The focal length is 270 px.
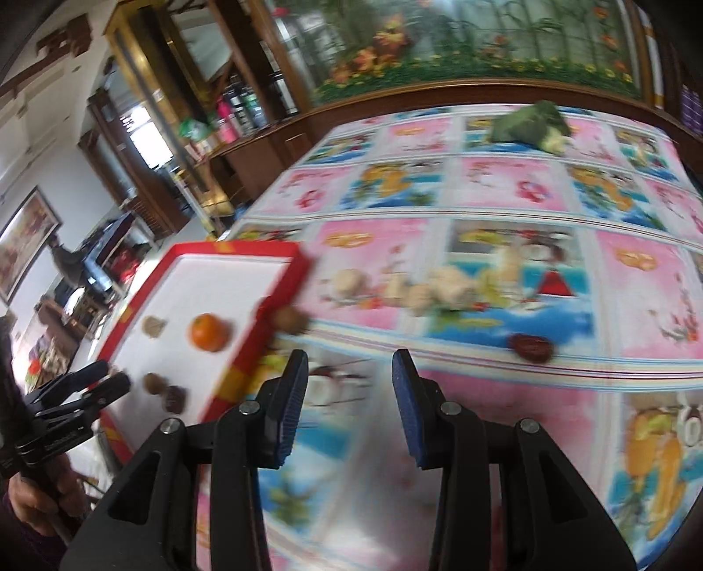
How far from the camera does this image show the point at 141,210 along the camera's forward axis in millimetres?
2985

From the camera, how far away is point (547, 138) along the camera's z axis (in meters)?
0.25

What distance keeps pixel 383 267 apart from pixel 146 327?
27.5 centimetres

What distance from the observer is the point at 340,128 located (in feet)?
1.80

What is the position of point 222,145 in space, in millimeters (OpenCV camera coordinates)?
(-886, -1024, 1567)

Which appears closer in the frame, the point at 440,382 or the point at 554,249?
the point at 440,382

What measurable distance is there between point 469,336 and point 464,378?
1.17 inches

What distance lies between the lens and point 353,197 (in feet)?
1.09

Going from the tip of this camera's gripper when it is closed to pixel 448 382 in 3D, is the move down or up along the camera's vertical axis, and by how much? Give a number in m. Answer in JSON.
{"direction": "down", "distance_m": 0.019}

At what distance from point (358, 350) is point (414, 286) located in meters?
0.06

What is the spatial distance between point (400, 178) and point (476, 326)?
9.25 inches

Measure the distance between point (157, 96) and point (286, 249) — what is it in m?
2.20

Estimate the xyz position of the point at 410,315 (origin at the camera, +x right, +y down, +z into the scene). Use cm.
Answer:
(4.4, 1.8, 19.1)

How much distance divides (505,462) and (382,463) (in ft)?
0.29

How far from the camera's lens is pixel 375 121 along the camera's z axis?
0.50 meters

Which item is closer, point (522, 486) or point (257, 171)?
point (522, 486)

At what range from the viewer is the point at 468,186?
10.60 inches

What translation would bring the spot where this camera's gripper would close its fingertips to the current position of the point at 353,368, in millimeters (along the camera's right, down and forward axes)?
(2, 17, 49)

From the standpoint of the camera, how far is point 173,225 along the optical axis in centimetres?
310.2

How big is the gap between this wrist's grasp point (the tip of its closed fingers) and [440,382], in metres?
0.06

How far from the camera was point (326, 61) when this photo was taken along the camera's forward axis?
3.333ft

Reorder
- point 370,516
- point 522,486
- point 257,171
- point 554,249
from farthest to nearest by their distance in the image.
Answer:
point 257,171, point 554,249, point 370,516, point 522,486

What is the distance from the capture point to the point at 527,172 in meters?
0.25

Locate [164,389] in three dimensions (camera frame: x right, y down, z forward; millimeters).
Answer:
(-182, 99, 210)

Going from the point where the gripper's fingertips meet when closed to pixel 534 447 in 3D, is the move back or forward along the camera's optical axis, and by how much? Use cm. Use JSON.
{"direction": "back", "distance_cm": 7.5}

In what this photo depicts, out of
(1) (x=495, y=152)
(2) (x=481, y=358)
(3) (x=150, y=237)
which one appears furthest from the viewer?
(3) (x=150, y=237)

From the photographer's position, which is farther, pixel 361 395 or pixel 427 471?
pixel 361 395
